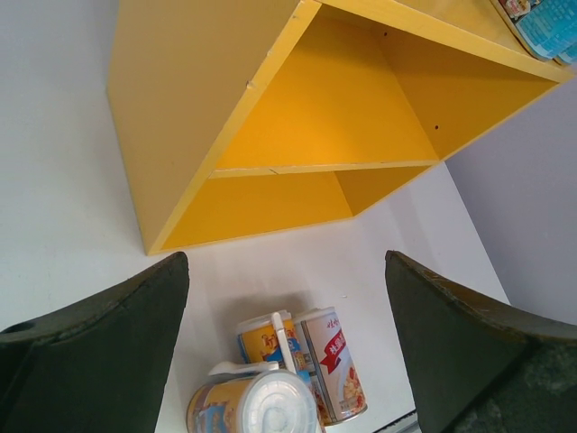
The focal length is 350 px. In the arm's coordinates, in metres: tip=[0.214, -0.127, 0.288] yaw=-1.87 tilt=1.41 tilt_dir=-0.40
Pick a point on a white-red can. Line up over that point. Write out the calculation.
White-red can: at (339, 394)
Where the gripper would land: (152, 350)
Offset right in the picture ≈ 0.195 m
Offset up in the picture ≈ -0.041 m
Picture right, in the arm's axes = (cos(yaw), sin(yaw)) = (cos(-1.87), sin(-1.87)) = (-0.295, -0.956)
Picture up, in the arm's axes = (-sin(yaw), cos(yaw)) = (0.956, -0.295)
Move = offset right * picture right + offset up * picture up = 0.195 * (-0.295, -0.956) + (-0.041) * (0.956, -0.295) = (-0.097, -0.174) m
Goal = tip + move = (0.214, -0.127) + (-0.097, -0.174) = (0.117, -0.301) m
Length of the move = sqrt((-0.097)^2 + (-0.174)^2) = 0.199 m
Lined up already (within 0.02 m)? 0.199 >= 0.02, so no
